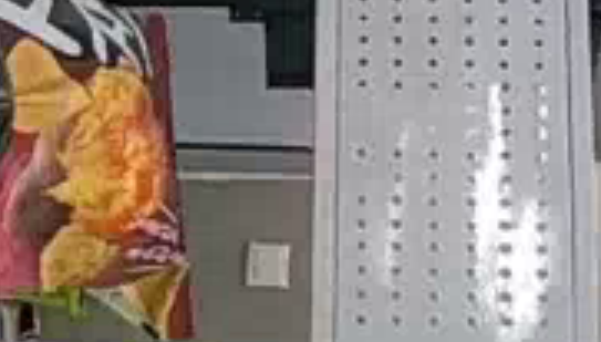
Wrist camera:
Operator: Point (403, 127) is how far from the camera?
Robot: Looks like 50 cm.
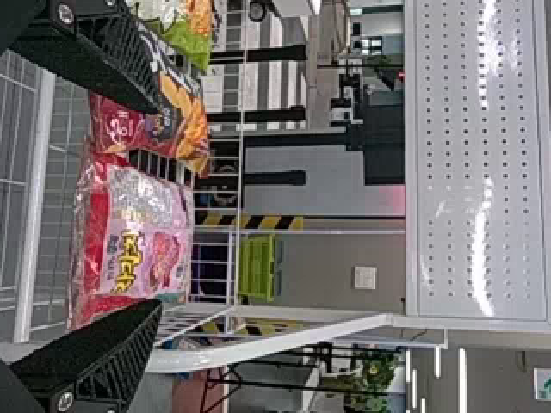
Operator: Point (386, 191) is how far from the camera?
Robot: Looks like 219 cm.
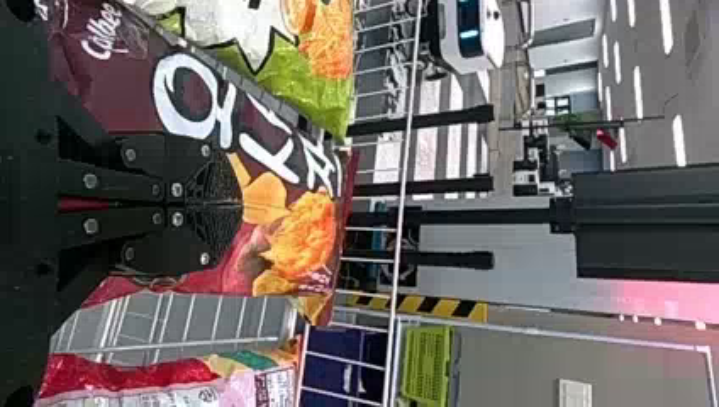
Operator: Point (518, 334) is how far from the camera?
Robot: Looks like 173 cm.
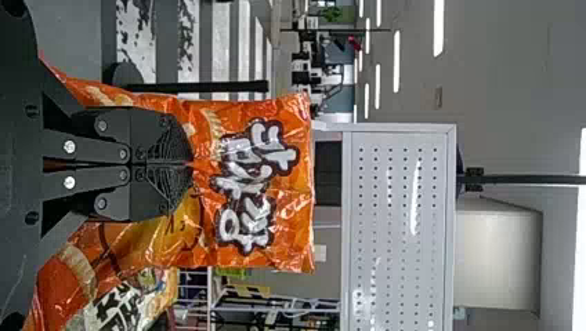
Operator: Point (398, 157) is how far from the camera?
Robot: Looks like 52 cm.
